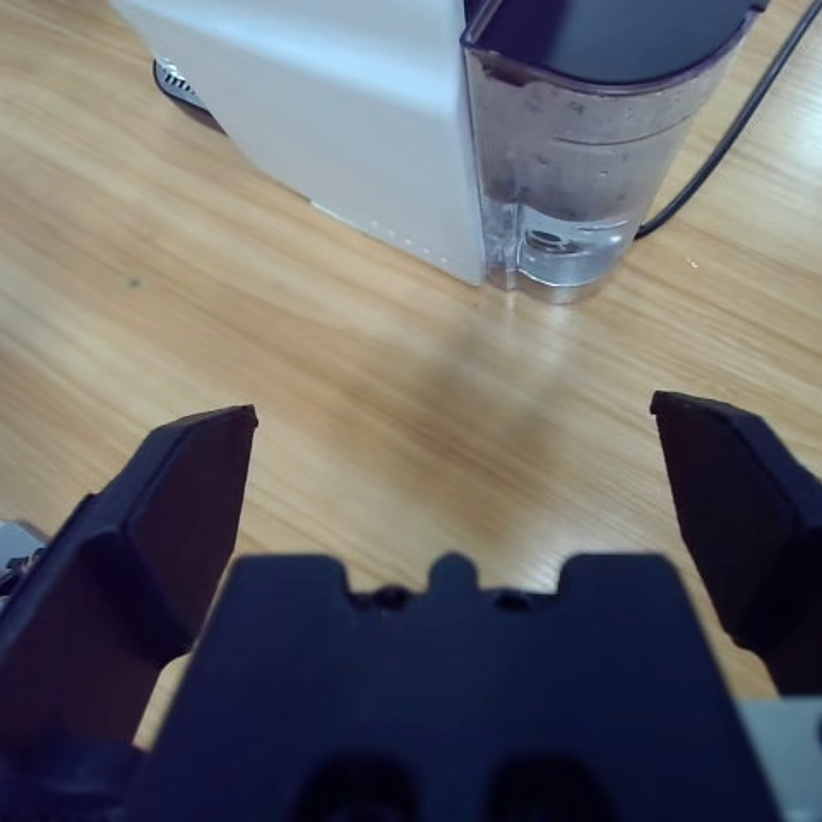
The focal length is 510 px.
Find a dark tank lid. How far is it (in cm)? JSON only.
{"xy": [591, 41], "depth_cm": 13.9}
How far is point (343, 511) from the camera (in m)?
0.30
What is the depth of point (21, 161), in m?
0.36
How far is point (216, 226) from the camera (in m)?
0.34
